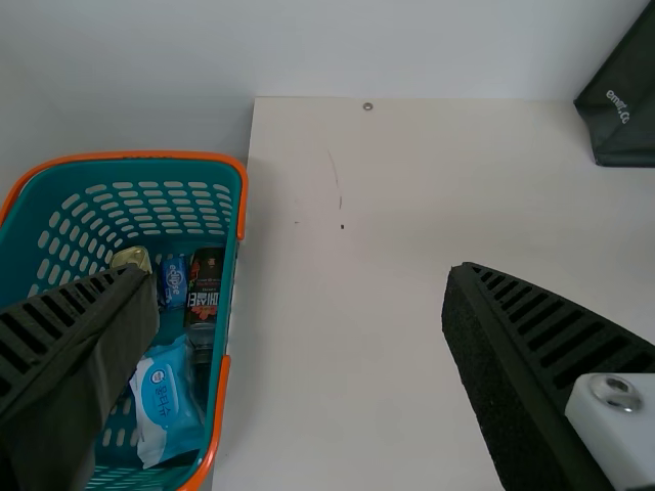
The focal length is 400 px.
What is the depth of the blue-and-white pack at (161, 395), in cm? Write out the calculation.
True size: about 13.7 cm
Opposite edges: (152, 347), (173, 456)
Apparent size = sqrt((173 - 152)^2 + (456 - 347)^2) = 111 px
Depth = focal length * true size / apparent size = 400 * 13.7 / 111 = 49.4 cm
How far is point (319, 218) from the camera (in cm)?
50.8
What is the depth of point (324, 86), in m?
0.581
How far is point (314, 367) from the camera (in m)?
0.427
